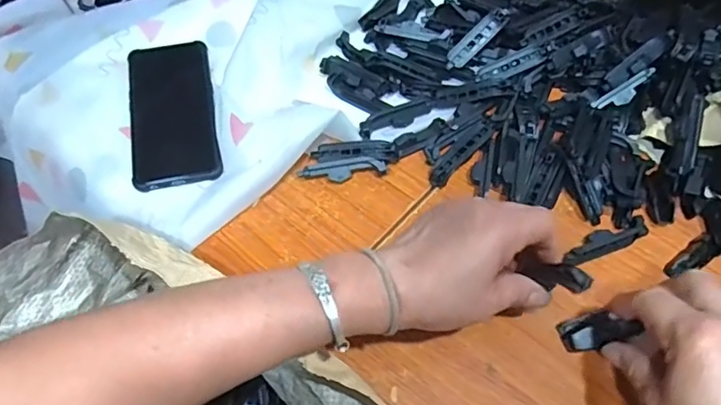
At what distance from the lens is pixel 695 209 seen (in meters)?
0.429

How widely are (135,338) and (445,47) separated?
0.383 m

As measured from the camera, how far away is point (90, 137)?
46.5cm

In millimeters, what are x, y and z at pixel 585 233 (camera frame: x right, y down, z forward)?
(182, 25, 431)

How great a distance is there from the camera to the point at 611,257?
425 millimetres

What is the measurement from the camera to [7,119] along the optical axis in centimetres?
52.5

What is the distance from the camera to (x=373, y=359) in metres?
0.372

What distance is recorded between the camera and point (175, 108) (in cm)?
48.8

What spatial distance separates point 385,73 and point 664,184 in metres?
0.259

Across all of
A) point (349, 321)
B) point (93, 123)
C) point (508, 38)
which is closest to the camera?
point (349, 321)

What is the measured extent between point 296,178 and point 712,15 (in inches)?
16.09

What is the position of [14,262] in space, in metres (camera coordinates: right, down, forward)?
(-0.240, 0.042, 0.362)

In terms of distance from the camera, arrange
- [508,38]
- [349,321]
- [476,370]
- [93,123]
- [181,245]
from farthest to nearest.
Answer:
1. [508,38]
2. [93,123]
3. [181,245]
4. [476,370]
5. [349,321]

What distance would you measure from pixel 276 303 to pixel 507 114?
29.2 centimetres

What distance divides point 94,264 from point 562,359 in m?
0.364

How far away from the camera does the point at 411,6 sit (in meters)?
0.571

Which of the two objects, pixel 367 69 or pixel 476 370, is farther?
pixel 367 69

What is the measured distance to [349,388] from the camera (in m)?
0.324

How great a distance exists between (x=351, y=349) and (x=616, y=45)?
361 millimetres

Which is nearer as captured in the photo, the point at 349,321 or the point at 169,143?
the point at 349,321

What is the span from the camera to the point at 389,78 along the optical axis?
503 mm

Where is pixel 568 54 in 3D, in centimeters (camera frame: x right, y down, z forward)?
(18.8, -13.3, 48.1)

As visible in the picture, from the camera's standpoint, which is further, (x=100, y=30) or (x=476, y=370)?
(x=100, y=30)
